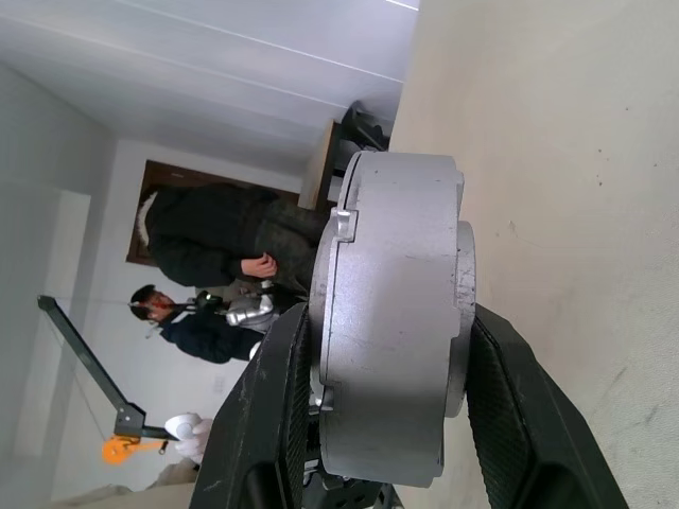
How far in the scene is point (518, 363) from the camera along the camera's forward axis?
0.074 meters

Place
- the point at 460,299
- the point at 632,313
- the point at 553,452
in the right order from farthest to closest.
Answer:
the point at 632,313 > the point at 460,299 > the point at 553,452

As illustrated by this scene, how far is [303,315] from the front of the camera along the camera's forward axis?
0.298ft

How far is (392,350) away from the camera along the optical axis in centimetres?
8.2

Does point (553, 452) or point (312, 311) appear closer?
point (553, 452)

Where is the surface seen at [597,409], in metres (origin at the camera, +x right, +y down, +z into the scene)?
(0.140, 0.084, 0.224)

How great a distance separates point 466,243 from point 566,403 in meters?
0.036

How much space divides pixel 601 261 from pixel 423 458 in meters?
0.212

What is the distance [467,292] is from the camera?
3.35 inches

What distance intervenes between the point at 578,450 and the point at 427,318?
0.032 metres

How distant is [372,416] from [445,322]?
0.024 m

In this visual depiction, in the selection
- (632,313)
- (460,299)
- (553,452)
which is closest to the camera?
(553,452)

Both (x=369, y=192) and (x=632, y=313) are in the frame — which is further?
(x=632, y=313)

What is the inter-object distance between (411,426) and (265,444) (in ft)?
0.109

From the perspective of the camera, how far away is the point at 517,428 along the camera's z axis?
0.216 ft

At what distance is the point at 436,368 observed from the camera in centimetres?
8.0

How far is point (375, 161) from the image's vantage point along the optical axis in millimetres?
101

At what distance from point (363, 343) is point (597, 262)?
220mm

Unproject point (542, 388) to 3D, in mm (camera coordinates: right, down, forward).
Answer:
(35, 23, 70)

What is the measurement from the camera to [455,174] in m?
0.096

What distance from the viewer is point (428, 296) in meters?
0.083

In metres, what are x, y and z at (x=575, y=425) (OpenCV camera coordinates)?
(0.037, 0.027, 0.065)

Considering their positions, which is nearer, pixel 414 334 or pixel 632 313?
pixel 414 334
